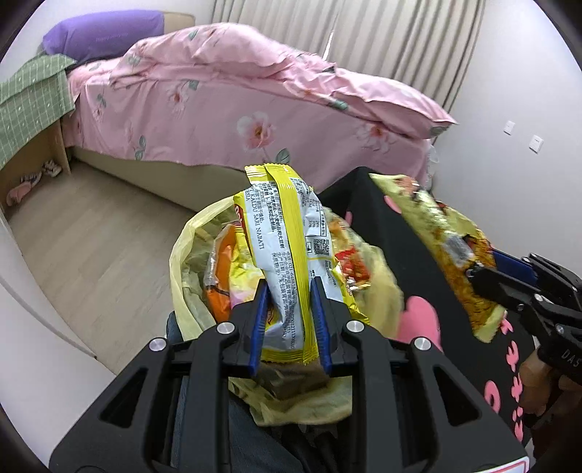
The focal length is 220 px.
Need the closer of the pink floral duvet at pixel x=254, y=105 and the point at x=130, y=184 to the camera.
Measured from the camera, the closer of the pink floral duvet at pixel x=254, y=105 and the point at x=130, y=184 is the pink floral duvet at pixel x=254, y=105.
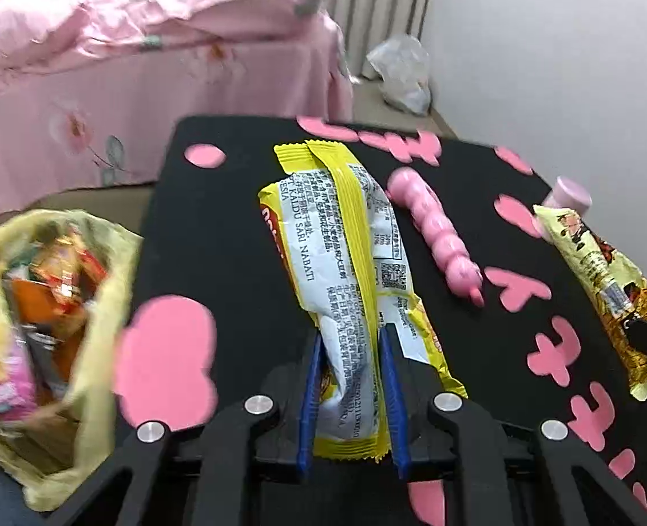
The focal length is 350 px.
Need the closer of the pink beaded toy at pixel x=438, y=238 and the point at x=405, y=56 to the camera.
Measured from the camera, the closer of the pink beaded toy at pixel x=438, y=238 and the point at x=405, y=56 is the pink beaded toy at pixel x=438, y=238.
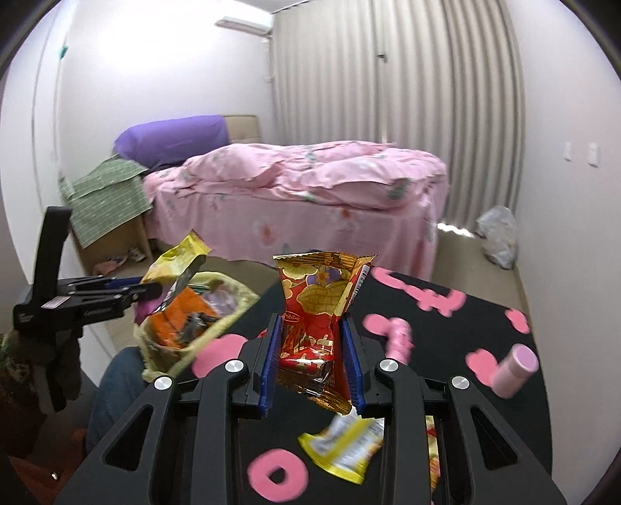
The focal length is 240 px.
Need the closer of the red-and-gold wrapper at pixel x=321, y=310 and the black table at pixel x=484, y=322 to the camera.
Measured from the camera, the closer of the red-and-gold wrapper at pixel x=321, y=310 and the black table at pixel x=484, y=322 is the red-and-gold wrapper.
